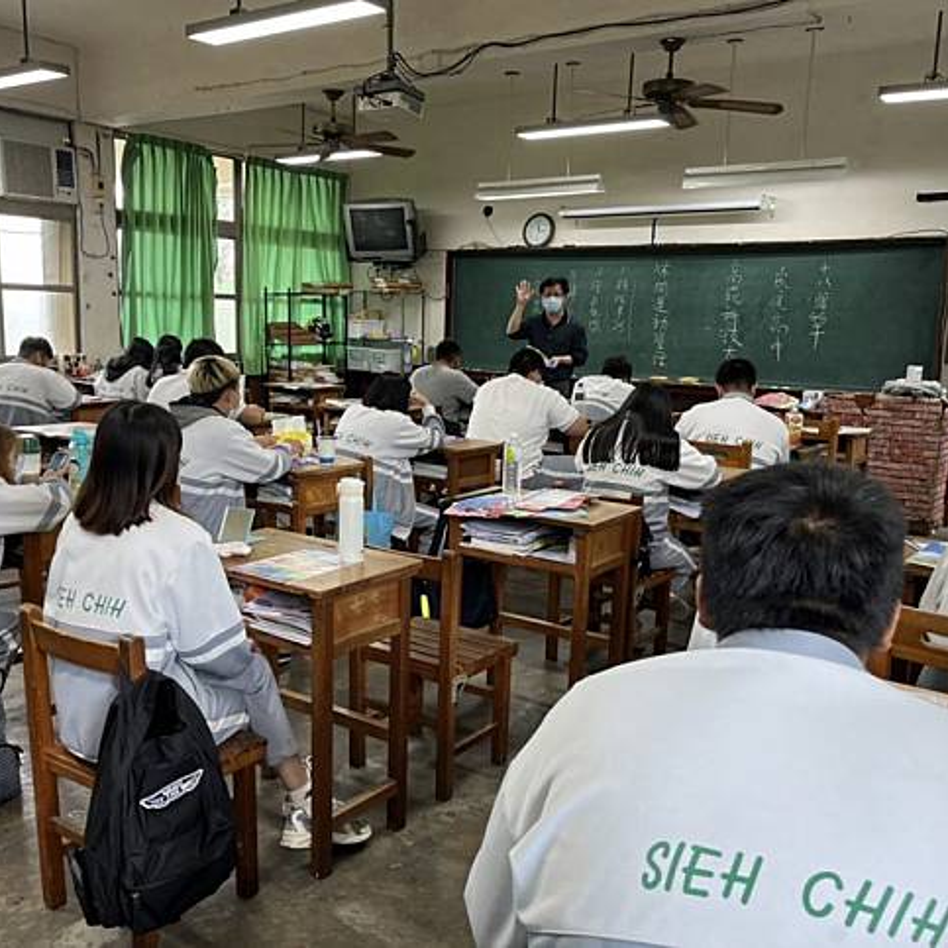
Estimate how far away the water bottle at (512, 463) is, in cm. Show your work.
Edges: (512, 437), (512, 497)
True size ~ 24.2 cm
Apparent size = 497 - 437 = 60 px
Focal length ~ 960 px
Distance from the camera = focal length * true size / apparent size = 960 * 24.2 / 60 = 387.2 cm
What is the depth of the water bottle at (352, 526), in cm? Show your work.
Edges: (350, 476), (350, 564)
True size ~ 23.2 cm
Apparent size = 564 - 476 = 88 px
Distance from the camera = focal length * true size / apparent size = 960 * 23.2 / 88 = 253.1 cm
